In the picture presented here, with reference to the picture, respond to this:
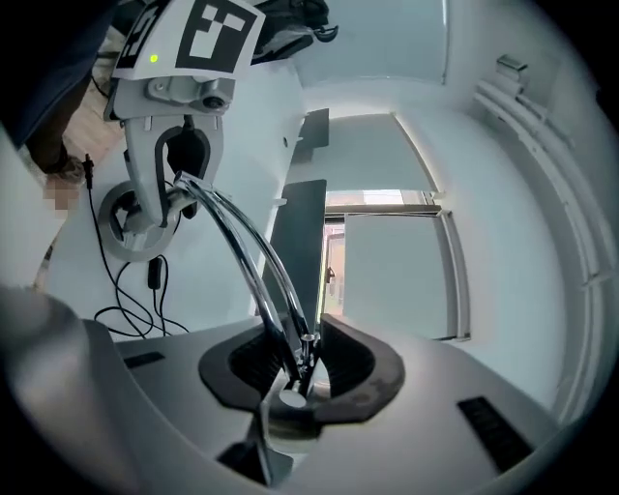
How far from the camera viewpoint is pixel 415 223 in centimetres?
75.8

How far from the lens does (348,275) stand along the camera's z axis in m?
0.746

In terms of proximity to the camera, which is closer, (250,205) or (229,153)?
(229,153)

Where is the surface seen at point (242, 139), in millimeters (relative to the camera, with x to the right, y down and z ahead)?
(-254, -400, 459)

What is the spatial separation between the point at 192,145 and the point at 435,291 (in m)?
0.978

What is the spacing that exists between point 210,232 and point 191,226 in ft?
0.197

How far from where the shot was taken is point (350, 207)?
93.0 centimetres

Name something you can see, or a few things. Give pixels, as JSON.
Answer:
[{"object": "small pivot", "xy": [302, 365]}]

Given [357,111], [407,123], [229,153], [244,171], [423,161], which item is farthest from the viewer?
[357,111]

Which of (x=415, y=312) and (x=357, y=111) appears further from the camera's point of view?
(x=357, y=111)

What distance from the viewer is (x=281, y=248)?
611mm

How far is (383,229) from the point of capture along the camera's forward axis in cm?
79.3

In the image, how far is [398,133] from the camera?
103.5 centimetres

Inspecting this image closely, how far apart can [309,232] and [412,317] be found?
2.134 ft

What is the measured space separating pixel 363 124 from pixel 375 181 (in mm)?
876

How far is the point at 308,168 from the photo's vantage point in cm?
106.1

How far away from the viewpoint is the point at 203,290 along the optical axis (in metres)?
0.339

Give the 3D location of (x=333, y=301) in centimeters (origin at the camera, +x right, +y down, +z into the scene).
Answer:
(17.5, 41.0, 101.0)
